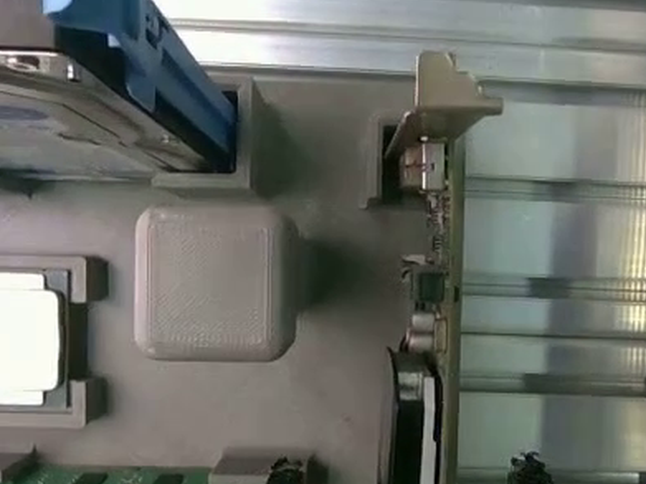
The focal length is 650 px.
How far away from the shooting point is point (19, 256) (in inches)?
10.09

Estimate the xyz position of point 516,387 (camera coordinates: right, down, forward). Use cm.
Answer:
(8.0, 6.0, 25.9)

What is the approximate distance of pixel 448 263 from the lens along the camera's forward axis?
0.607 feet

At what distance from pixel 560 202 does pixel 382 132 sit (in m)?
0.089

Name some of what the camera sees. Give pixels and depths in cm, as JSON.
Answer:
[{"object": "square processor", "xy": [5, 342], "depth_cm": 24.9}, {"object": "gpu", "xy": [422, 431], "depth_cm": 18.0}, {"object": "narrow green memory stick", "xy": [85, 483], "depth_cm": 24.5}]

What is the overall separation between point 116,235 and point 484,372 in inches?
6.19

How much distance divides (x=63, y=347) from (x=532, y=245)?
187 mm

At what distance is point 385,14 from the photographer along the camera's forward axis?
0.879 ft

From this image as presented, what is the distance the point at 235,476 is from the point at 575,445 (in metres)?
0.138

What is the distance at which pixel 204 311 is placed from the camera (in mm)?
120

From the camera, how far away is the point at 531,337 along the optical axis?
260 millimetres

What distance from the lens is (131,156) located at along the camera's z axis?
202 millimetres

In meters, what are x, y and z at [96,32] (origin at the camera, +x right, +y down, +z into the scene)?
(-0.037, -0.034, 0.112)

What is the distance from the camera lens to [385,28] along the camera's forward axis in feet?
0.878

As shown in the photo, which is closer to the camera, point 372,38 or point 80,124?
point 80,124

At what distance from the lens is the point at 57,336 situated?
9.77 inches

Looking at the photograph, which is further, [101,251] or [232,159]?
[101,251]

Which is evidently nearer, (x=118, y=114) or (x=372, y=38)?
(x=118, y=114)
